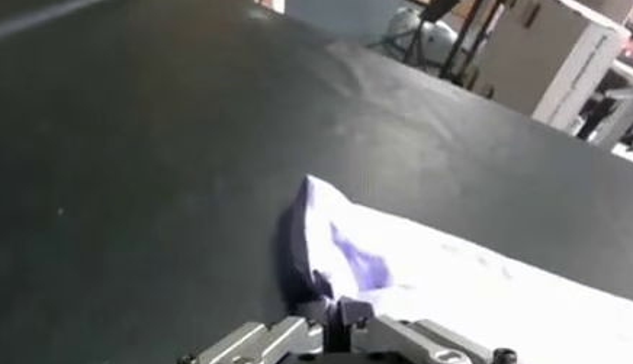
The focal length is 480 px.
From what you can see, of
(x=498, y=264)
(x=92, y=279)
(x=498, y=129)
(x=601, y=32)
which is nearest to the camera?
(x=92, y=279)

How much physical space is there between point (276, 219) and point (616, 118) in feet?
5.069

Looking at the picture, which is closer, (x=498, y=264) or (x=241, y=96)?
(x=498, y=264)

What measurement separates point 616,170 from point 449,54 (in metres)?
2.969

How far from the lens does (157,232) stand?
238 millimetres

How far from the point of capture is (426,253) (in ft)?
0.939

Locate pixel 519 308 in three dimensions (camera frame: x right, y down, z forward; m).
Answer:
(0.118, 0.074, 0.275)

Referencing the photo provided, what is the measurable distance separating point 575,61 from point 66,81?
125.7 cm

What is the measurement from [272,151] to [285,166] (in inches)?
0.69

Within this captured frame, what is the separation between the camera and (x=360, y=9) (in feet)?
14.520

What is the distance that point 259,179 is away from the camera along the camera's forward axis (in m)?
0.305

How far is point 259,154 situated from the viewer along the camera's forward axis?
32.8 centimetres

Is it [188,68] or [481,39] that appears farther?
[481,39]

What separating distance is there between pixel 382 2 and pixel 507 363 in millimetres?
5223

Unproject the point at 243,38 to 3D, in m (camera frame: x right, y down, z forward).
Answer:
(-0.075, -0.146, 0.490)

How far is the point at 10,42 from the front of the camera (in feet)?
1.104

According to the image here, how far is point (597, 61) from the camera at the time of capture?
4.015 feet

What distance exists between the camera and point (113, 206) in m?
0.243

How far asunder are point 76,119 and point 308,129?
0.168 m

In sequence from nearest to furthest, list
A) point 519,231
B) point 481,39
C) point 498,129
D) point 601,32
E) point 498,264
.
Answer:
point 498,264, point 519,231, point 498,129, point 601,32, point 481,39

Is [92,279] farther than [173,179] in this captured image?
No

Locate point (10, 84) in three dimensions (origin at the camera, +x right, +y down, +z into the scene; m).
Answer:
(-0.191, -0.061, 0.296)

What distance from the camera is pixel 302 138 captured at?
1.207ft
